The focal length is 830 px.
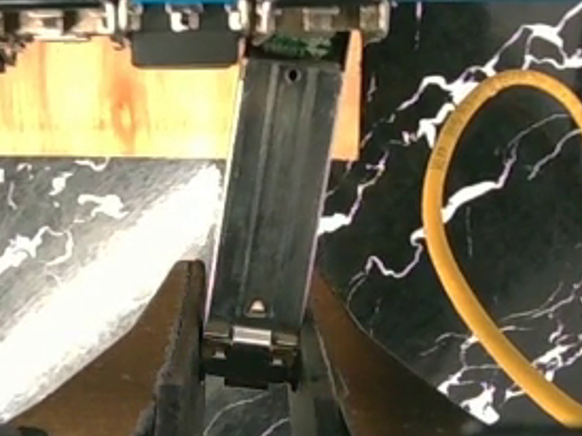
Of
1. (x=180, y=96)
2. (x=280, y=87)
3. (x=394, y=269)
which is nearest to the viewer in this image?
(x=280, y=87)

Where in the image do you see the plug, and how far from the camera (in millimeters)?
(276,183), 113 millimeters

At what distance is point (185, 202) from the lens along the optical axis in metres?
0.40

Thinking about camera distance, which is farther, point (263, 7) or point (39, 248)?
point (39, 248)

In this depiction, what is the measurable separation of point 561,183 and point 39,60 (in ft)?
0.83

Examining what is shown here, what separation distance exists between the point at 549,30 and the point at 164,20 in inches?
13.35

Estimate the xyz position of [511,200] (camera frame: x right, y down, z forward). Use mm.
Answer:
(106, -9, 404)

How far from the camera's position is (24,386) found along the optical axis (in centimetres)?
40.9

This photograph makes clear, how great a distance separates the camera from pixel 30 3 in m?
0.08

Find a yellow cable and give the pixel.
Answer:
(458, 293)

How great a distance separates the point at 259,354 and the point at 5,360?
32.6 cm

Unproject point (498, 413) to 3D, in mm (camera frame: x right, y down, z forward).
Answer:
(102, 96, 420)

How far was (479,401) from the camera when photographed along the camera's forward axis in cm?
41.9

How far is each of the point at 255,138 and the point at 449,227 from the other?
30.5 centimetres

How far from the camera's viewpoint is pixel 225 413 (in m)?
0.42

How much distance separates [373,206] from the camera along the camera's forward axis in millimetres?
402

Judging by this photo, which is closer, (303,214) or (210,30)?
(210,30)

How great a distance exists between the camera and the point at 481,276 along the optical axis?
16.10 inches

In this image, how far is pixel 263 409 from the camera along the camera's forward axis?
0.41 m
